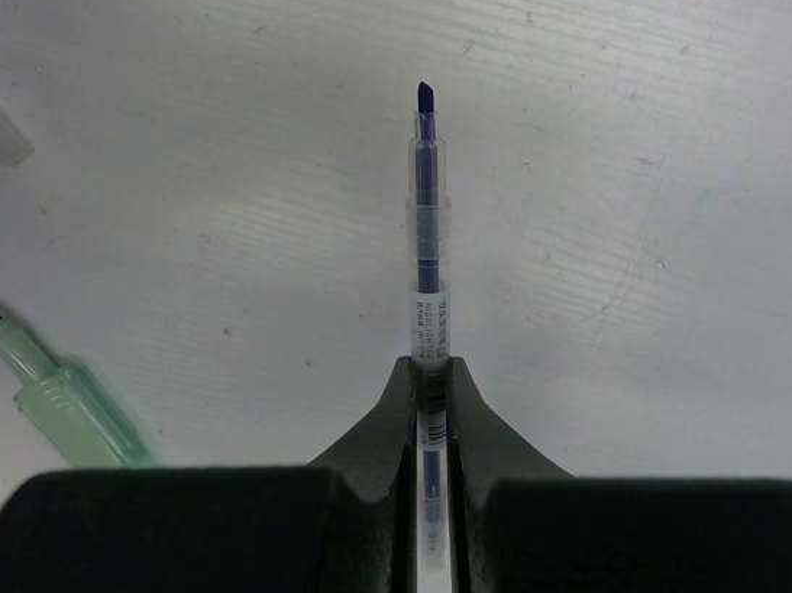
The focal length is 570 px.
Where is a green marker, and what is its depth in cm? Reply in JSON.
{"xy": [76, 415], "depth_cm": 21.3}
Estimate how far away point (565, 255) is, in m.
0.20
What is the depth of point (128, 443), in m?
0.22
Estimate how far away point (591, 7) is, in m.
0.17
